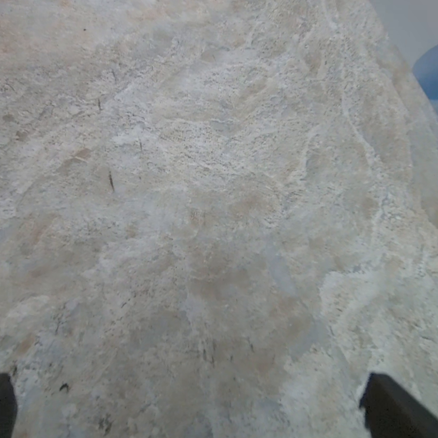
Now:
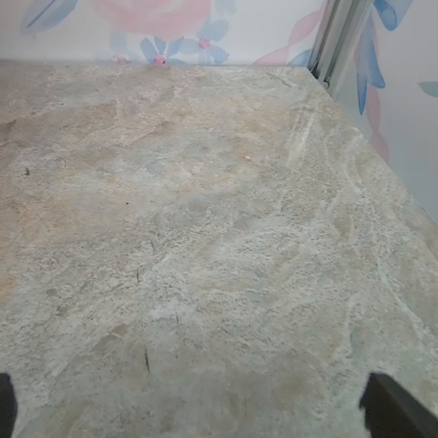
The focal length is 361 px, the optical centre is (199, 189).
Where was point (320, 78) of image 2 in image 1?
out of view
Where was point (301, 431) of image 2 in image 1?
[253, 237]
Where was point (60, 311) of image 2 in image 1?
[20, 136]
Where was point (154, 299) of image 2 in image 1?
[116, 126]
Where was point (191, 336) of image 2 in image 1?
[154, 160]
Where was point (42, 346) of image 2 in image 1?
[4, 167]
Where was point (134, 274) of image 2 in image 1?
[95, 102]
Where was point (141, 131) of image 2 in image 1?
out of view
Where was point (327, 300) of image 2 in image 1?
[288, 131]
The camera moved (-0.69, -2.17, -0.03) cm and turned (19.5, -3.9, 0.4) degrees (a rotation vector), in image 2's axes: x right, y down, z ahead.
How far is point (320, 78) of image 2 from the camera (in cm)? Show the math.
Same point in image 1: out of view, so can't triangulate
Depth by eye ≈ 46.5 cm
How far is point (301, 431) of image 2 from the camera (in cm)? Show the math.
Same point in image 1: (253, 237)
Lens distortion: small, but non-square pixels can throw off triangulation
Depth by eye ≈ 17.3 cm
